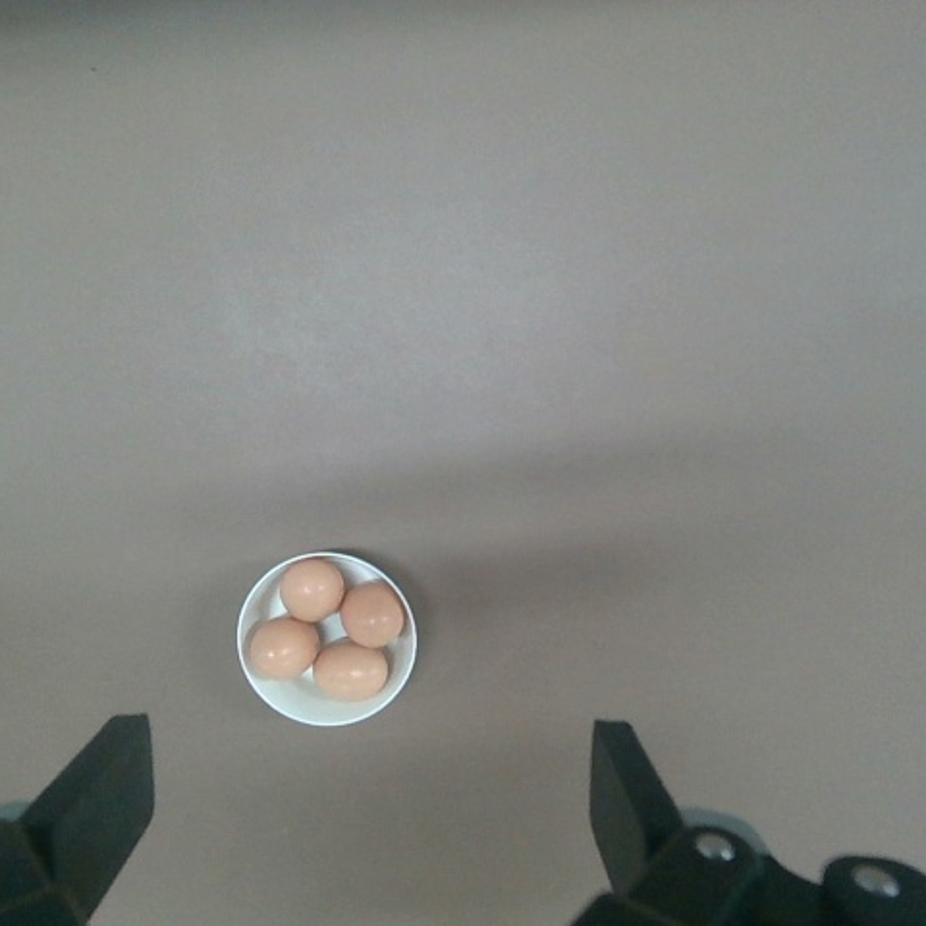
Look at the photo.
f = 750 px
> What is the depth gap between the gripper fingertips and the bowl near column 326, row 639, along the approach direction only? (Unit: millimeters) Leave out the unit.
347
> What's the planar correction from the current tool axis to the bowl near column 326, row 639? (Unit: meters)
0.057 to the left and 0.102 down
